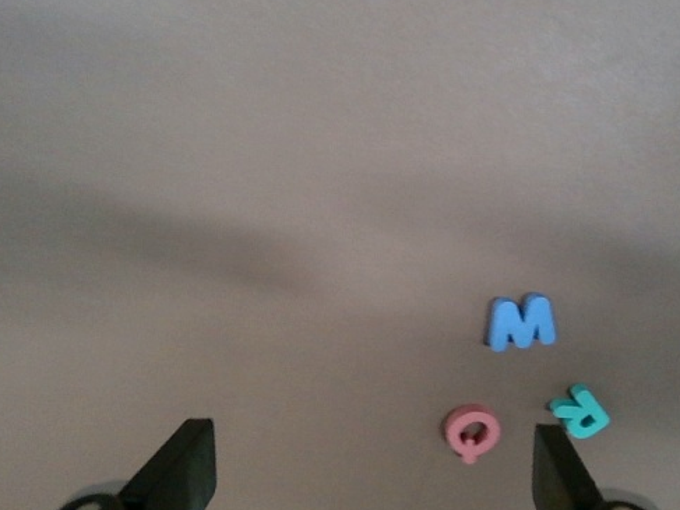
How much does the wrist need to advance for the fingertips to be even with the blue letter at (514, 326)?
Approximately 148 mm
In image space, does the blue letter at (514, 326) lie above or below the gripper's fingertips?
Above
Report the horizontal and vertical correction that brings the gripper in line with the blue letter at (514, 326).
Right 70 mm and up 3 mm
